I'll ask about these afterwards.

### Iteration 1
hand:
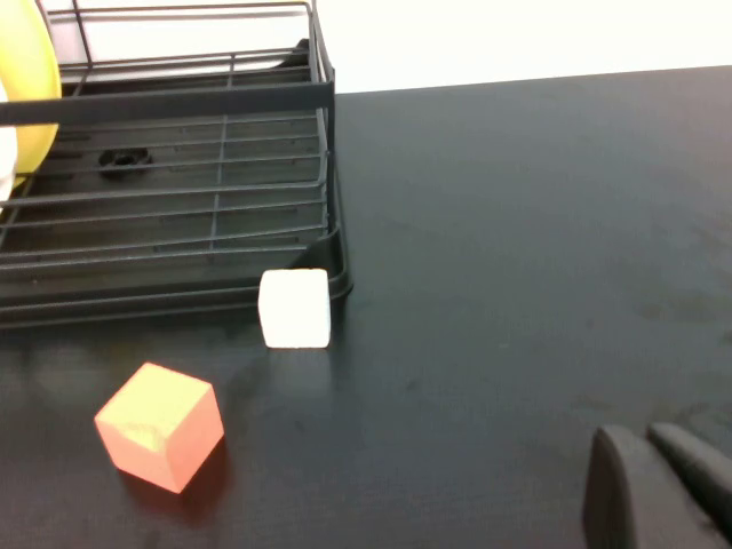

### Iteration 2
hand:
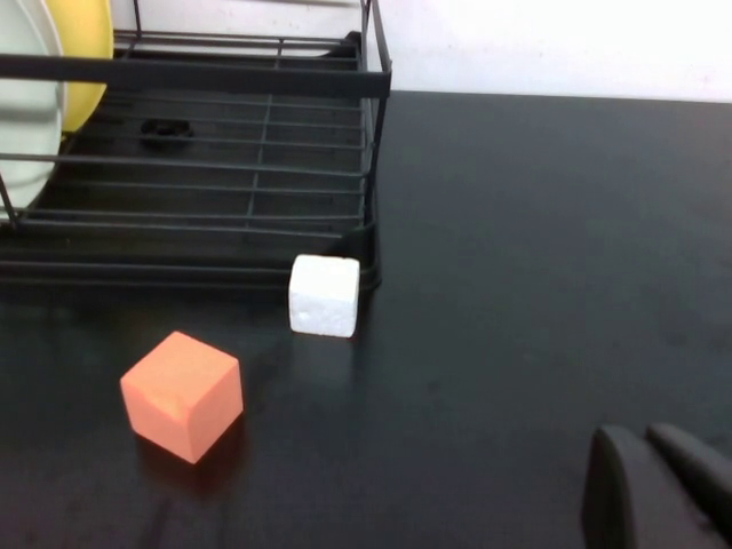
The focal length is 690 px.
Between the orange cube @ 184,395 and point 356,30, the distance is 351 mm.
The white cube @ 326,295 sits 317 mm from the camera.
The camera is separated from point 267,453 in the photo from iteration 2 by 277 mm.
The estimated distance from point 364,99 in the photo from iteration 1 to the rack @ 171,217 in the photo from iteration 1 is 196 mm.
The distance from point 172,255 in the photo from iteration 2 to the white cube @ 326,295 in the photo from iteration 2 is 85 mm.
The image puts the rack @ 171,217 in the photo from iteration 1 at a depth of 396 mm.
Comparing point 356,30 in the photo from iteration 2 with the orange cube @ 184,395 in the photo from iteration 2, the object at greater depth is point 356,30 in the photo from iteration 2.
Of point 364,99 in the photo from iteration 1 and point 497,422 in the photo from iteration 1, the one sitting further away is point 364,99 in the photo from iteration 1.
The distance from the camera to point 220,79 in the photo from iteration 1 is 506 mm.
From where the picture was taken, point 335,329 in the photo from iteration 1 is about 340 mm away.
